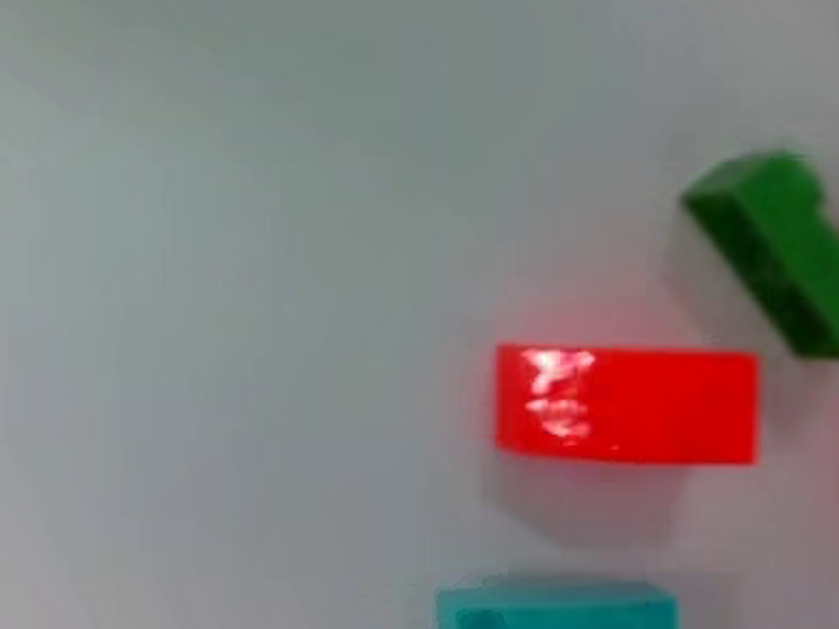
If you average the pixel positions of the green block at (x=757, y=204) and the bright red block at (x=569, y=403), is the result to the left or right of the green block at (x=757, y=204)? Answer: Left.
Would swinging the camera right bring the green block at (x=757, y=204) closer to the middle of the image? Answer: Yes.
